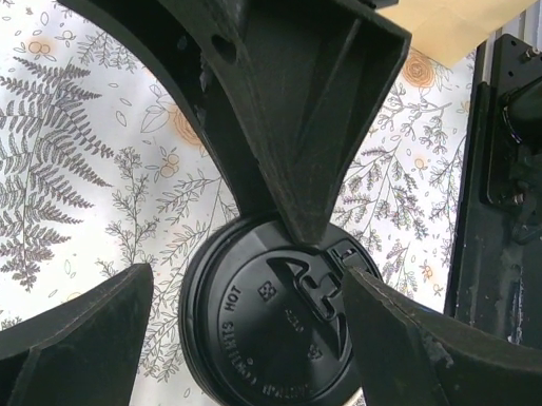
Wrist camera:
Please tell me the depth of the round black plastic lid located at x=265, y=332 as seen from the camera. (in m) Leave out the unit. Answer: 0.156
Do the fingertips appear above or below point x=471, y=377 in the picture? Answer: above
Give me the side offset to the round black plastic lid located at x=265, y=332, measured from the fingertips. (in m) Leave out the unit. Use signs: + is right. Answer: +0.007
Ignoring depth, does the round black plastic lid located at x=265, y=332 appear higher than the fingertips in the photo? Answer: no
